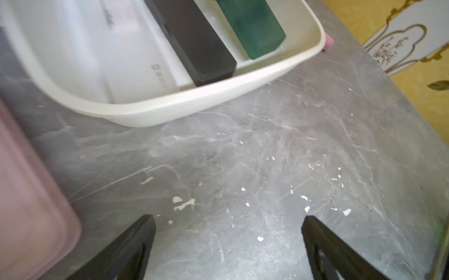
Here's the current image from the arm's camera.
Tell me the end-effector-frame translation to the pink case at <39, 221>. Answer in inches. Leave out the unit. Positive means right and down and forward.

[-5.6, 0.8, 0.7]

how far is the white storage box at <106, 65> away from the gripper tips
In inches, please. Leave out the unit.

8.7

